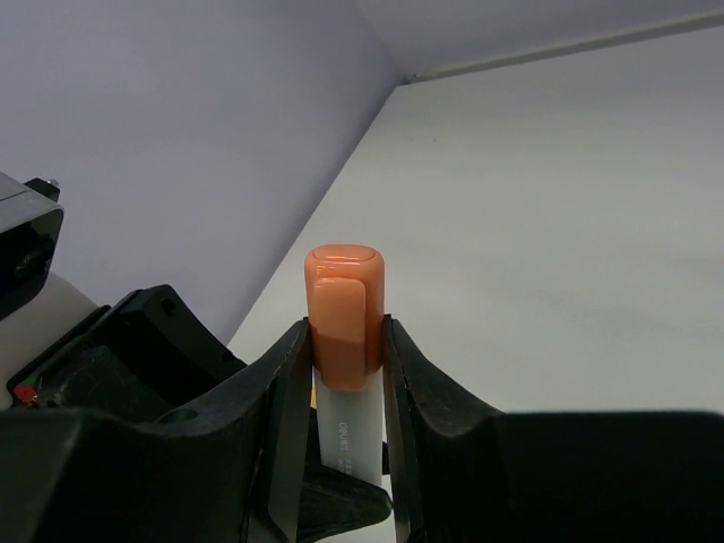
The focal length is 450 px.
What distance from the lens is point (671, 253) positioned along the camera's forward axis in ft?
1.159

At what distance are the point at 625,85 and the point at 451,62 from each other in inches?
13.51

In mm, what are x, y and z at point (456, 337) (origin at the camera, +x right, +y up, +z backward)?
(91, -62, -440)

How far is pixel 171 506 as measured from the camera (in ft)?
0.153

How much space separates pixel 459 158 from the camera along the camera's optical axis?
580mm

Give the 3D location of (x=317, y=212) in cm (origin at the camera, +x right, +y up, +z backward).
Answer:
(-7.7, 10.3, -73.8)

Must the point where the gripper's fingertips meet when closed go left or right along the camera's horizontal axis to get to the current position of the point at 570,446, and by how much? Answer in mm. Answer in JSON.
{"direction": "right", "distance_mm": 20}

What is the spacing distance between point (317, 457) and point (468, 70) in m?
0.699

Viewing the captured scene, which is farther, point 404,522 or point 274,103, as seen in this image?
point 274,103

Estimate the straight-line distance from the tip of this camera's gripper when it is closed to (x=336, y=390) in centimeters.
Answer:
2.0

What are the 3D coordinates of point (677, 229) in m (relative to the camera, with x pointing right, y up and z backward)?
(0.255, 0.037, -0.361)

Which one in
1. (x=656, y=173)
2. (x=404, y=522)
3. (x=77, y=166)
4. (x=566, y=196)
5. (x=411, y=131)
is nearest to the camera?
(x=404, y=522)

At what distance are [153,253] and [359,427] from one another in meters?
0.573

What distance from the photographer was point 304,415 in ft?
0.380

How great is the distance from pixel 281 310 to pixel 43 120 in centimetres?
37.6

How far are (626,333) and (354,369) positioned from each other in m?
0.292

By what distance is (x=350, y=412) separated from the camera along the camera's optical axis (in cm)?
15.4

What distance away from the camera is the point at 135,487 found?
0.130ft

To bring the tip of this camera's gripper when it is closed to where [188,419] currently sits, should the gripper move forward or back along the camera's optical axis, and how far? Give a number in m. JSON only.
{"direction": "back", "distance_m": 0.077}

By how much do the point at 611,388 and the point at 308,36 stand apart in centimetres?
66.7

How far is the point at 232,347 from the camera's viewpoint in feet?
2.259

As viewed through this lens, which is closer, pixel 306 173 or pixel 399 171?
pixel 399 171

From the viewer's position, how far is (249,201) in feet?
2.334

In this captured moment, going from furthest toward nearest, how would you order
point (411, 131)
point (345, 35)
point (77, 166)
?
point (345, 35) → point (411, 131) → point (77, 166)

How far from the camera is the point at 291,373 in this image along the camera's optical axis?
100mm

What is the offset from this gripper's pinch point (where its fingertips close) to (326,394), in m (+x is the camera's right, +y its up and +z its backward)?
(-0.008, -0.021, -0.002)

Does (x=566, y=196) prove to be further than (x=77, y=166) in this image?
No
